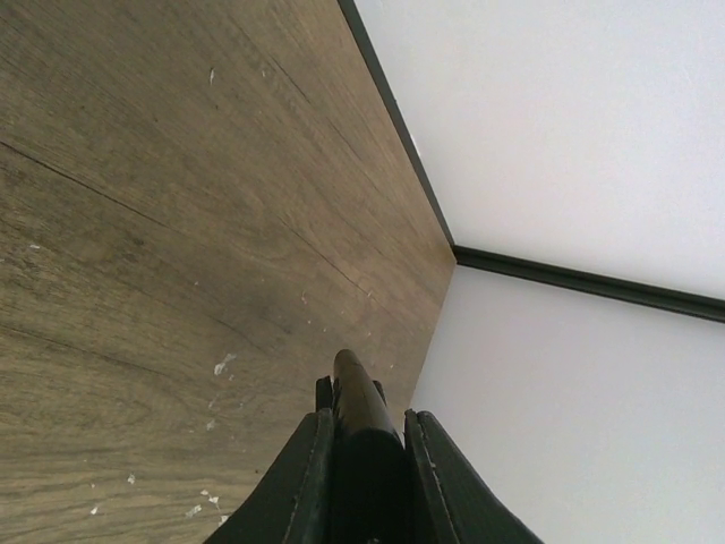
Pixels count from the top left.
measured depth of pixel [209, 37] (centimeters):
24.9
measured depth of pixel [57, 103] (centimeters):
18.9
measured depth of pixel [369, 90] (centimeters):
41.8
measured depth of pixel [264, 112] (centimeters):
30.1
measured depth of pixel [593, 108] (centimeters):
41.1
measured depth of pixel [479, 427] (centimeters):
75.6
